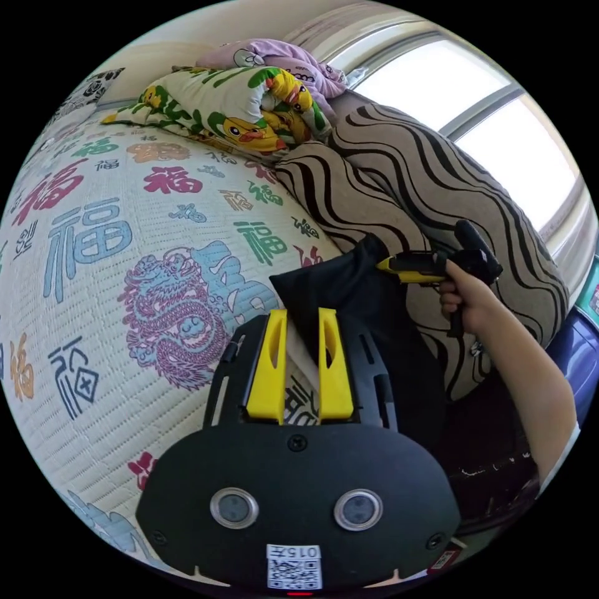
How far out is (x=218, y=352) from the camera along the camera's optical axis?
163 mm

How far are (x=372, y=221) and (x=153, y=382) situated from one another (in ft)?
1.820

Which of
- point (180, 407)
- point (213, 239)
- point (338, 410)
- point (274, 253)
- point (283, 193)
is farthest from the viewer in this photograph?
point (283, 193)

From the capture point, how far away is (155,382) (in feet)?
0.366

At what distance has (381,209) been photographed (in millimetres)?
426

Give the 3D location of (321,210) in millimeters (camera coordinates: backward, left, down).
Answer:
(-486, -57, -290)

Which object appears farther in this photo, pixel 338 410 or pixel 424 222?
pixel 424 222

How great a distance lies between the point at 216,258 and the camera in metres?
0.220

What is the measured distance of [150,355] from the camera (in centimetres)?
11.9

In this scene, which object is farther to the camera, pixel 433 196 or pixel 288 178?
pixel 288 178

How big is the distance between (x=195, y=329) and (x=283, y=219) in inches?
13.44

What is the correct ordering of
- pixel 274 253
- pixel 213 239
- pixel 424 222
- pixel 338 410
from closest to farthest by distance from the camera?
pixel 338 410
pixel 213 239
pixel 274 253
pixel 424 222

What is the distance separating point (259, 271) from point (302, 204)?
1.212 ft

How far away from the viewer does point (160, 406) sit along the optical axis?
0.342ft

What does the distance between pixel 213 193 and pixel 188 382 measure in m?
0.349

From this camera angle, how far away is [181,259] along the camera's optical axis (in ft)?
0.606

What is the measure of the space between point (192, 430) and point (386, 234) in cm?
55.1

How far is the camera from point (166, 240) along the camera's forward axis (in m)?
0.181

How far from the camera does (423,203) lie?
37.4 centimetres

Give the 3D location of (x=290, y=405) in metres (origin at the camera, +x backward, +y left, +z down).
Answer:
(-0.180, 0.014, 0.113)

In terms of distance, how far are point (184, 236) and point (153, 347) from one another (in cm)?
15.8

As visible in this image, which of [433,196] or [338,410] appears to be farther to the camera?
[433,196]

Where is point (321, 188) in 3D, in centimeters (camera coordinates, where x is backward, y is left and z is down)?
(-46.6, -5.9, -36.2)
